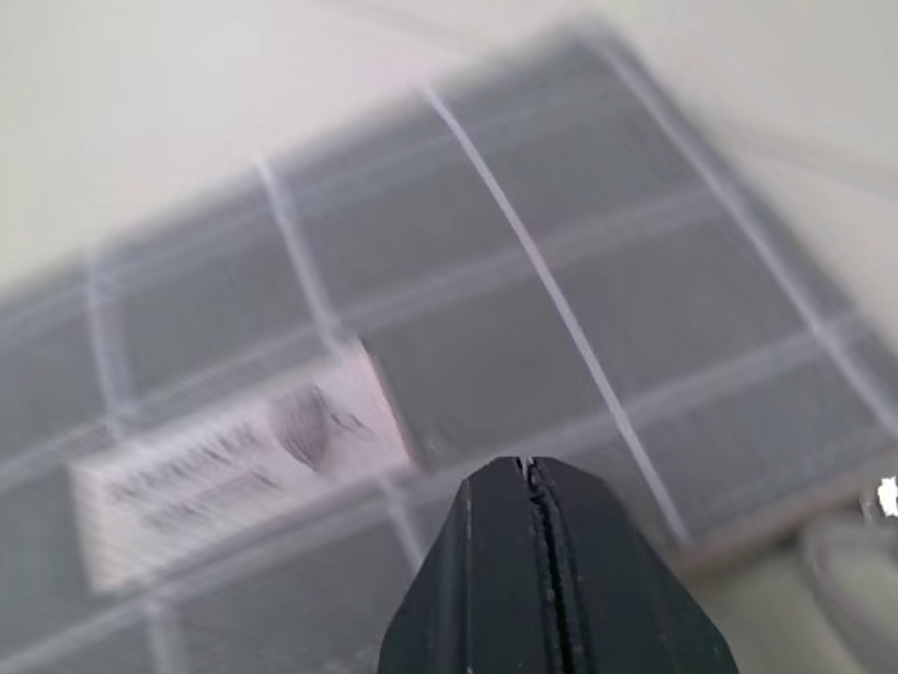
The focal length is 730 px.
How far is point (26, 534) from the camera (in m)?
0.13
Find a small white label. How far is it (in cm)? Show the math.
Location: (179, 488)
Opposite edges: (82, 533), (387, 404)
Apparent span = sqrt((387 - 82)^2 + (533 - 404)^2) = 331 px
True span: about 5.8 cm
Distance from the camera = focal length * true span / apparent span = 730 * 5.8 / 331 = 12.8 cm
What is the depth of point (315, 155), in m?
0.18
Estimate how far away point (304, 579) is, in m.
0.11
